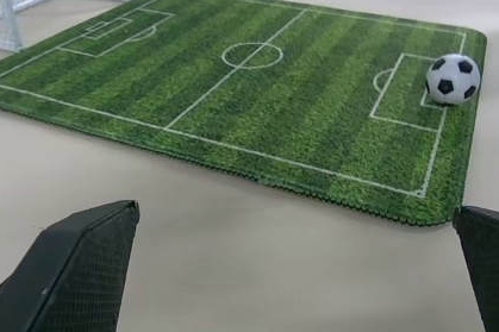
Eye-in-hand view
The breadth of the soccer ball is about 0.9 inches.
The soccer ball appears at a camera distance of 7.9 inches.
